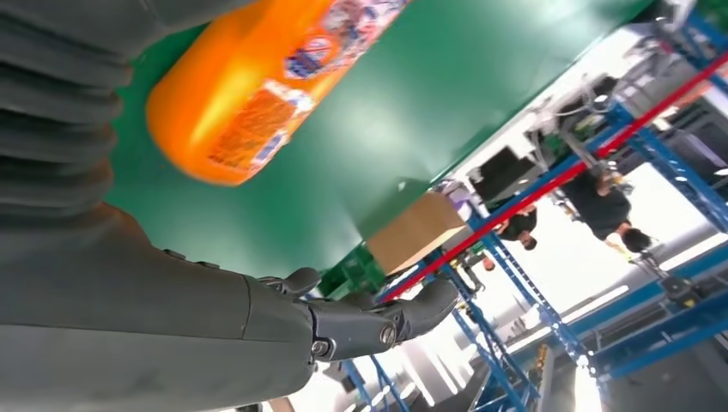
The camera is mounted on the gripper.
> What's the depth of pixel (233, 150) in this frame?
Estimated at 24.4 cm.
> From pixel (267, 150), how far is pixel (233, 150)?
Looks like 2.5 cm.
> Pixel (267, 150) — depth?
I'd estimate 26.2 cm.
> i need the depth for pixel (157, 87)
Estimated at 23.9 cm.
> Can you tell how far pixel (170, 102) is from the camera?
Maybe 22.8 cm.
> Distance from pixel (217, 121) to pixel (170, 121)?
Estimated: 3.2 cm.
> What's the range from the camera to pixel (219, 156)?
I'd estimate 24.2 cm.
> At what distance from the camera does pixel (170, 121) appear?
It's roughly 22.9 cm from the lens.
